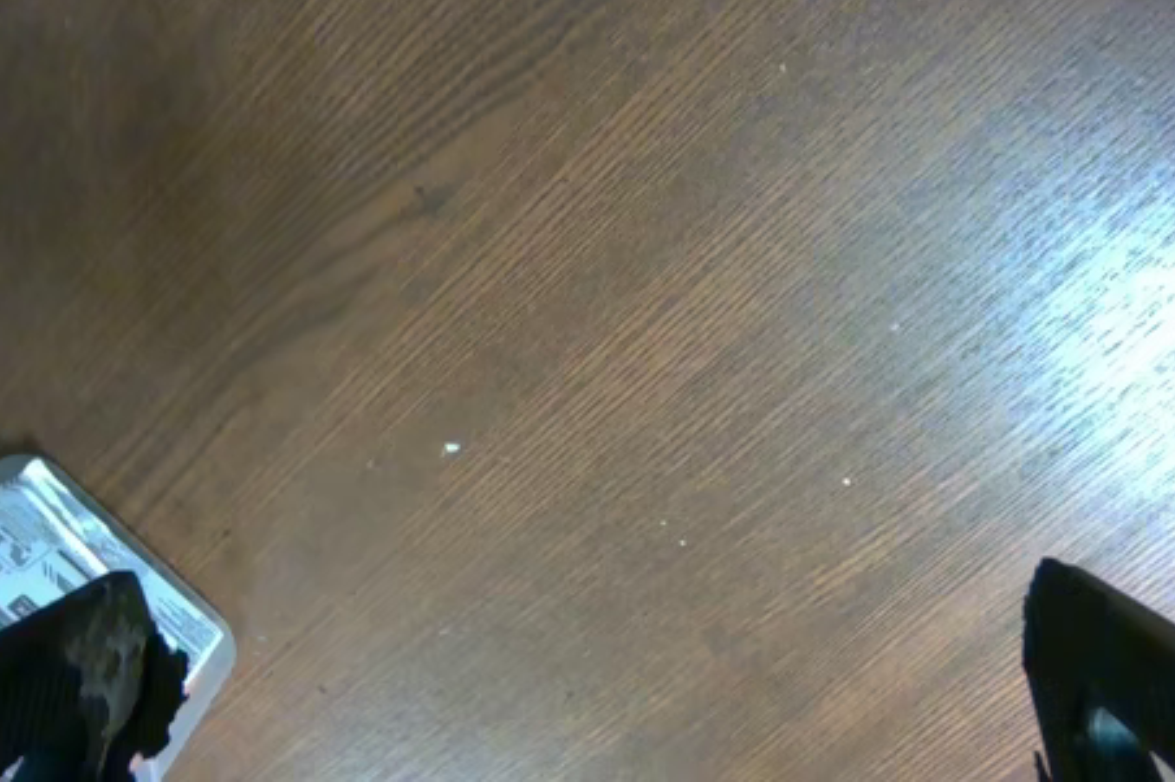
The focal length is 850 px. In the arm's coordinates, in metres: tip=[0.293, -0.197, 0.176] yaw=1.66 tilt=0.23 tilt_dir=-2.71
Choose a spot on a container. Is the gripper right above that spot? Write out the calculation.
Container: pixel (6, 546)
Going straight down, the gripper lands at: (603, 297)
Error right in the image ≈ -0.183 m
Error up in the image ≈ -0.076 m
Image right, in the arm's axes = (cos(yaw), sin(yaw)) = (cos(1.66), sin(1.66)) = (-0.089, 0.996)
Image up, in the arm's axes = (-sin(yaw), cos(yaw)) = (-0.996, -0.089)
Move = error right · image right + error up · image up = -0.183 · (-0.089, 0.996) + (-0.076) · (-0.996, -0.089) = (0.092, -0.176) m
Goal = tip + move = (0.293, -0.197) + (0.092, -0.176) = (0.385, -0.373) m
Distance to move = √(0.092² + (-0.176)²) = 0.199 m
Lined up (within 0.02 m)? 0.199 ≥ 0.02, so no
